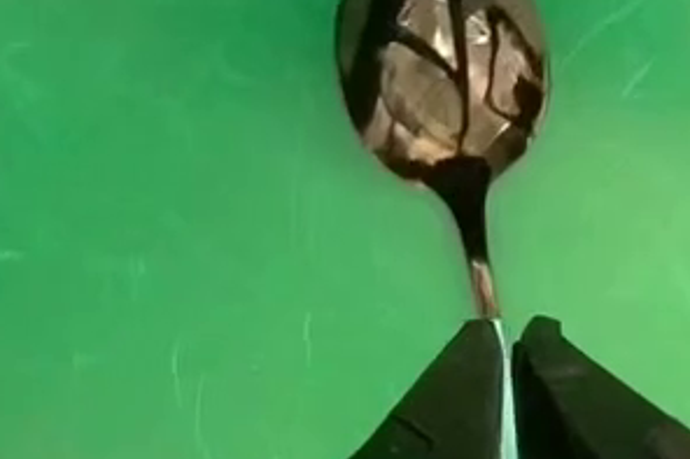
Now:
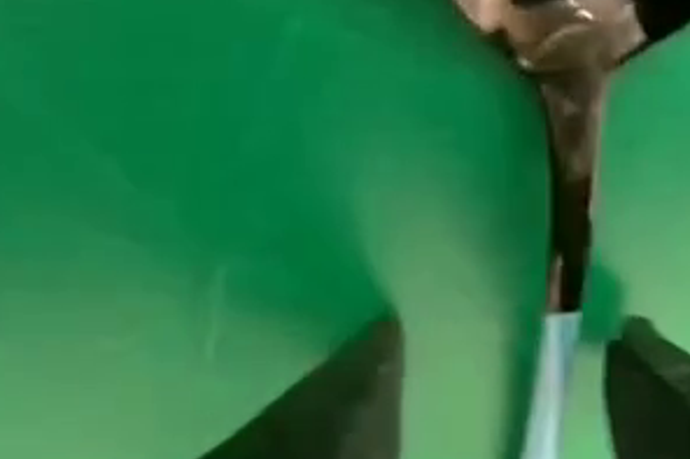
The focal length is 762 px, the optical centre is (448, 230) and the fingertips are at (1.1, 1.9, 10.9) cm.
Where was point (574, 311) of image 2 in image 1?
[496, 318]
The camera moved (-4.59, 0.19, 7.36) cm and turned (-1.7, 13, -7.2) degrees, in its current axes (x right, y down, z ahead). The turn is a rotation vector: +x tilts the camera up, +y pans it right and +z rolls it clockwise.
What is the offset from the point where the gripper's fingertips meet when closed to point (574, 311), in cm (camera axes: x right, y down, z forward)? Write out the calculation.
In image 1: (496, 318)
Lens distortion: small
Corrected for the turn = (496, 318) rotated by (1.7, -13, 7.2) degrees = (312, 291)
Disparity in x = 312 − 574 = -262 px
Pixels from centre = 312 − 448 = -136 px
Depth = (focal length × move right − pixels from centre × move ahead) ÷ disparity = (762 × (-4.59) − (-136) × 7.36) ÷ (-262) = (-3497.58 − (-1000.96)) ÷ (-262) = -2496.62 ÷ (-262) = 9.5 cm
Right of the camera = (x − centre x) × depth ÷ focal length = (574 − 448) × 9.5 ÷ 762 = 1.6 cm
Down from the camera = (y − centre y) × depth ÷ focal length = (311 − 230) × 9.5 ÷ 762 = 1.0 cm
From the fingertips = (right, down, depth) − fingertips = (1.6, 1.0, 9.5) − (1.1, 1.9, 10.9) = (0.5, -0.9, -1.4) cm
Between the fingers? maybe
